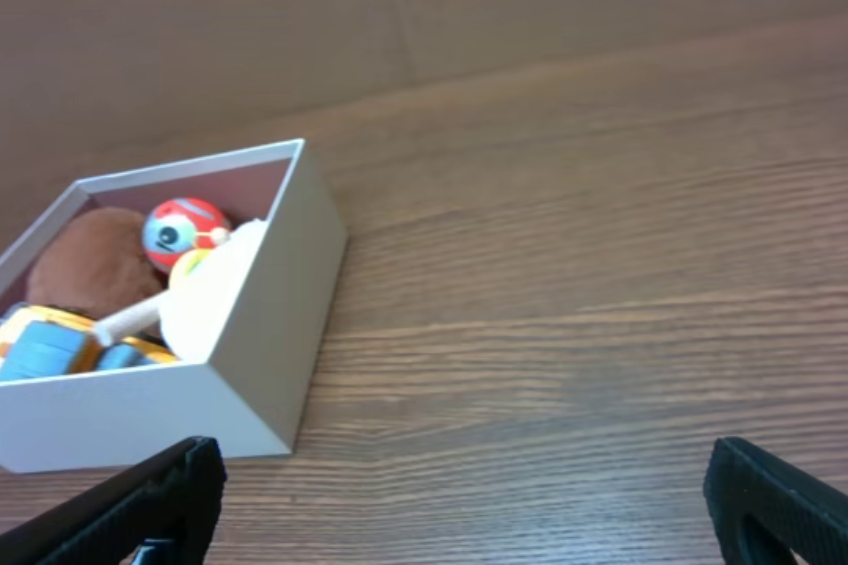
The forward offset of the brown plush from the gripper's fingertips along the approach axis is 0.22m.
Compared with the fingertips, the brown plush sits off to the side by 0.23m left.
